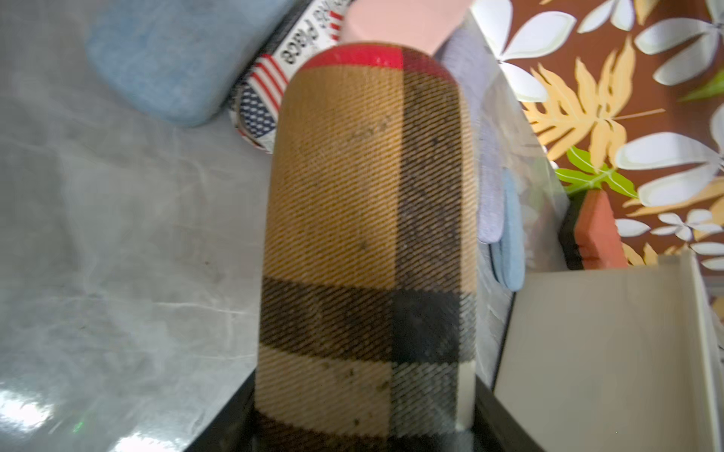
Query: distance the plaid case at (368, 234) and pixel (461, 366)
1: 3.9 centimeters
2: 2.7 centimeters
3: 1.3 centimeters
4: 1.9 centimeters
Result: 1
Query: Does pixel (366, 305) or pixel (494, 336) sit farther from the camera?
1: pixel (494, 336)
2: pixel (366, 305)
Result: 1
Query: which of pixel (552, 129) and pixel (379, 217) does the camera see from farther away
1: pixel (379, 217)
2: pixel (552, 129)
Result: 2
